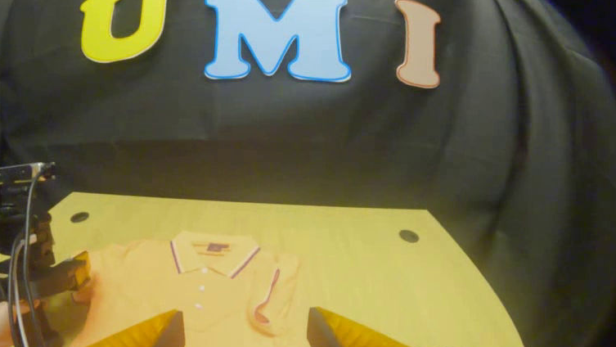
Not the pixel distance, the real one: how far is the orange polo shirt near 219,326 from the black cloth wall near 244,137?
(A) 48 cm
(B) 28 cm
(A) 48 cm
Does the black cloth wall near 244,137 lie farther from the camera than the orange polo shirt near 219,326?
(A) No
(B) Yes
(B) Yes
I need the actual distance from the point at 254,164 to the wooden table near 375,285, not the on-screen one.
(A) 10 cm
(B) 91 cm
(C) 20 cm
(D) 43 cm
(D) 43 cm
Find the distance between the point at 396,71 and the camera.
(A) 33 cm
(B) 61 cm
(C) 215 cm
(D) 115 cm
(B) 61 cm
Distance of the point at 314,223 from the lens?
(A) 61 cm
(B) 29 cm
(A) 61 cm
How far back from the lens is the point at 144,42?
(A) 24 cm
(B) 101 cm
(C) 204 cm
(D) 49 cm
(D) 49 cm
